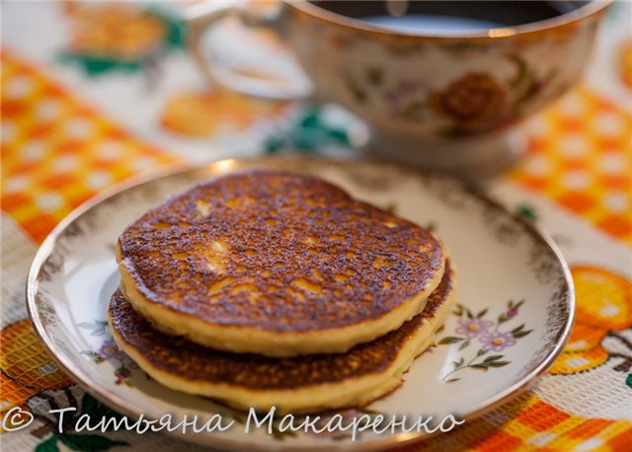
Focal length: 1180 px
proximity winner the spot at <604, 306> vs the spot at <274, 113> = spot at <604, 306>
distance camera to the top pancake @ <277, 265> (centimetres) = 32.4
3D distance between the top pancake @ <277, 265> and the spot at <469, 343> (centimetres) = 5.9
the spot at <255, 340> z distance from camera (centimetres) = 30.0
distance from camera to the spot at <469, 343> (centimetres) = 33.3
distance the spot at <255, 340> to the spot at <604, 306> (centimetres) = 12.3
